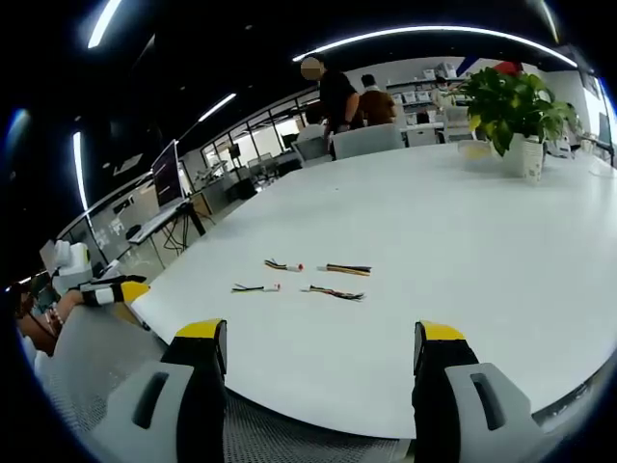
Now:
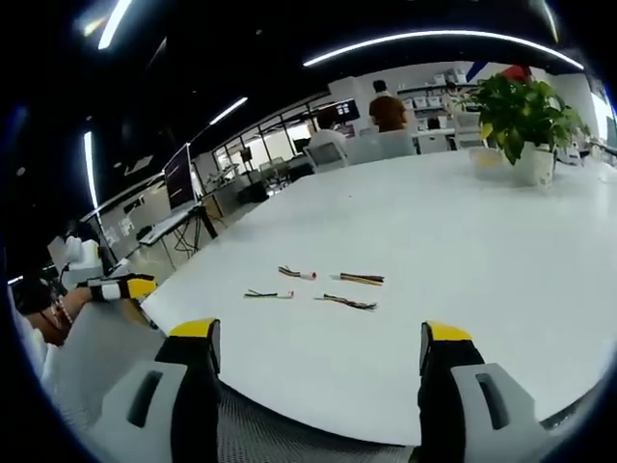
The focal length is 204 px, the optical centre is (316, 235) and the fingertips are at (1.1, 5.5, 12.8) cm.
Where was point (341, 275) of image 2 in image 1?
[327, 266]
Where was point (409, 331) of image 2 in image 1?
[397, 322]
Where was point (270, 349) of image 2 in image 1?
[258, 343]
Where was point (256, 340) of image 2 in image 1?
[245, 334]
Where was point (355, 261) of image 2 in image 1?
[341, 253]
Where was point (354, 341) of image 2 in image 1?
[342, 333]
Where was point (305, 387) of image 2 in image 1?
[294, 380]
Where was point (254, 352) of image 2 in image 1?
[243, 347]
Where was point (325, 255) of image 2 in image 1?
[312, 248]
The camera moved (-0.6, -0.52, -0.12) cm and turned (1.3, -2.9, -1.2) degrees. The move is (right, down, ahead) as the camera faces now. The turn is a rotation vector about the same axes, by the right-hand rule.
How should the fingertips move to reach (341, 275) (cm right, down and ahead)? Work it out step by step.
Match in image 1: (327, 266)
Lens distortion: small
Corrected for the turn = (327, 266) rotated by (-1.3, 2.9, 1.2) degrees = (337, 271)
Shift in x = 337 - 341 = -4 px, too small to triangulate
Depth by eye ≈ 31.0 cm
Right of the camera ≈ 3.9 cm
Down from the camera ≈ 6.2 cm
From the fingertips = (right, down, depth) - fingertips = (3.9, 6.2, 31.0) - (1.1, 5.5, 12.8) = (2.8, 0.7, 18.2) cm
Between the fingers? no
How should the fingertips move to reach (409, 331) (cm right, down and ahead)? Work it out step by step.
Match in image 1: (397, 322)
Lens distortion: too large to triangulate
Depth by eye ≈ 18.6 cm
Right of the camera ≈ 10.0 cm
Down from the camera ≈ 10.4 cm
From the fingertips = (right, down, depth) - fingertips = (10.0, 10.4, 18.6) - (1.1, 5.5, 12.8) = (8.9, 4.9, 5.8) cm
Between the fingers? no
